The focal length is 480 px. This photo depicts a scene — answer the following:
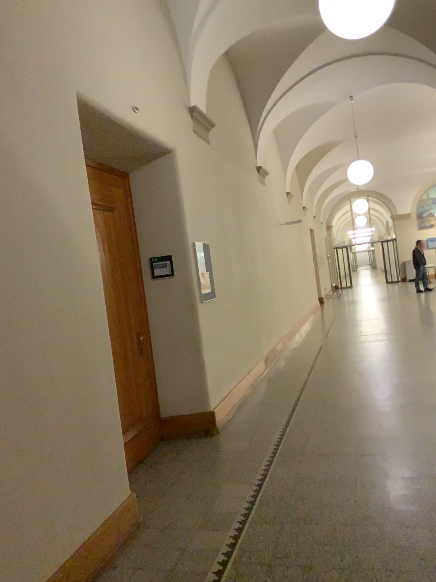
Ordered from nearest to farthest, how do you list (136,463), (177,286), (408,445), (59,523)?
1. (59,523)
2. (408,445)
3. (136,463)
4. (177,286)

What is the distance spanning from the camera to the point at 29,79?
2.45m

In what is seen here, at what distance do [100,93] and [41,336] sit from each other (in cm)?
176

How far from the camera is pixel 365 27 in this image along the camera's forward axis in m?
3.12

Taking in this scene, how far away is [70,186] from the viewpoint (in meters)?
2.70

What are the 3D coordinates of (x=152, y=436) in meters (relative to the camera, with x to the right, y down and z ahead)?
(-0.59, 1.38, 4.38)

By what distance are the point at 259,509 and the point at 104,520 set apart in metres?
0.95

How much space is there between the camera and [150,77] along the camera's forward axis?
408 centimetres

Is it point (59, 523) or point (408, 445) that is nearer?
point (59, 523)

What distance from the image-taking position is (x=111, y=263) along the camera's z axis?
4098 millimetres

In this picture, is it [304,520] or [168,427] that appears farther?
[168,427]

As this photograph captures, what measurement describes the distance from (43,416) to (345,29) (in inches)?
117

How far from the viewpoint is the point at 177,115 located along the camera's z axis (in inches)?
183

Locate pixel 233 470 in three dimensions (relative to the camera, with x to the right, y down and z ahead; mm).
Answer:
(128, 1402, 3635)

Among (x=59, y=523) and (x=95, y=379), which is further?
(x=95, y=379)

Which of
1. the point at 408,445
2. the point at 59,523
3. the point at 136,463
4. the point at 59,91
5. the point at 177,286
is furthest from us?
the point at 177,286

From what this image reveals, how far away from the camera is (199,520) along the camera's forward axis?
9.66 ft

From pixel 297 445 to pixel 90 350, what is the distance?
2.05 metres

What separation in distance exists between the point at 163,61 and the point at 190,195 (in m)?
1.24

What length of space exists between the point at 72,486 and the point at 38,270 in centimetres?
110

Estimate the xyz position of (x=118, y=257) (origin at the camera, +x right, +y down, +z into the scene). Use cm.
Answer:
(-86, -24, 419)

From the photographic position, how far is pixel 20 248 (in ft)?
7.37

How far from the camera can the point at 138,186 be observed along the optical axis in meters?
4.45
